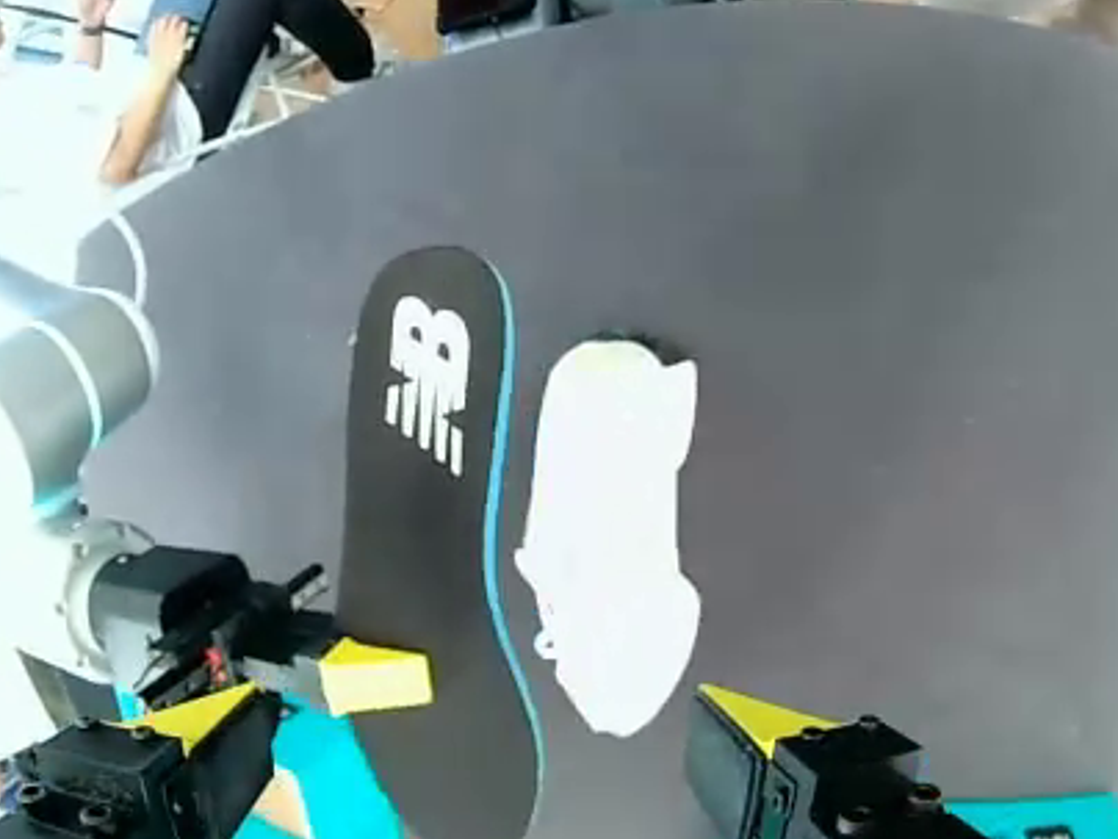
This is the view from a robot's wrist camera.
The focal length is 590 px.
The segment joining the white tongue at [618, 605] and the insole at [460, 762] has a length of 16.7 cm.
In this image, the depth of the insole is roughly 21.9 cm.
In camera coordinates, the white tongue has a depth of 35.2 cm.
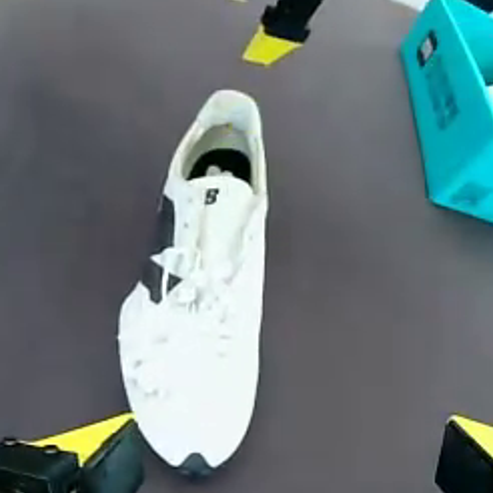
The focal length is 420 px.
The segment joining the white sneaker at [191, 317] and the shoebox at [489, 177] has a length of 37.3 cm.
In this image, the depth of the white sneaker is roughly 27.8 cm.
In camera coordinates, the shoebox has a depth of 45.0 cm.
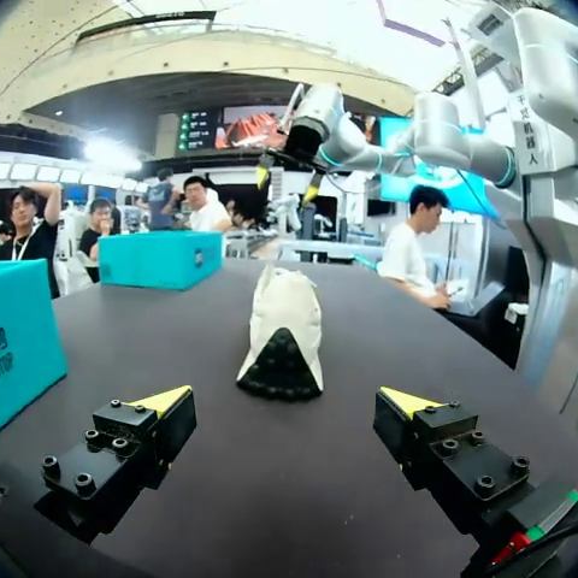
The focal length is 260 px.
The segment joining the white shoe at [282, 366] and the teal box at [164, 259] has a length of 49.4 cm.
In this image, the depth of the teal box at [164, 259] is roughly 59.1 cm.
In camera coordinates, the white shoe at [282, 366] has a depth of 23.7 cm.
